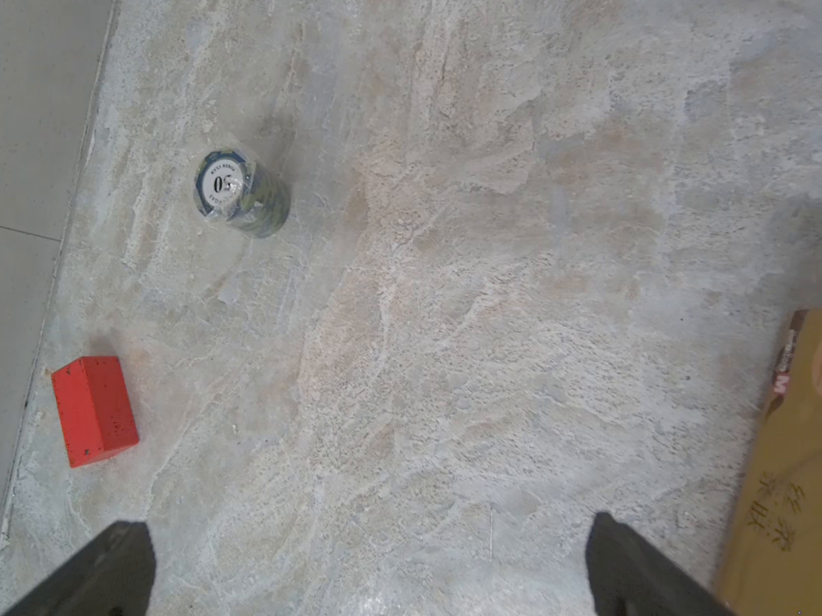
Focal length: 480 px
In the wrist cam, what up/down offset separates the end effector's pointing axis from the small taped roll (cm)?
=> 0.6 cm up.
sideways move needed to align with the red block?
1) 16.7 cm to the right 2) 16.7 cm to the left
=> 2) 16.7 cm to the left
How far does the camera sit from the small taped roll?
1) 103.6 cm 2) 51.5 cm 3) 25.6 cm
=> 3) 25.6 cm
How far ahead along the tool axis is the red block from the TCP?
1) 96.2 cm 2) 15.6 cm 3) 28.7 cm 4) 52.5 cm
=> 2) 15.6 cm
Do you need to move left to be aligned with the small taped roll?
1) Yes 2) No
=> 1) Yes
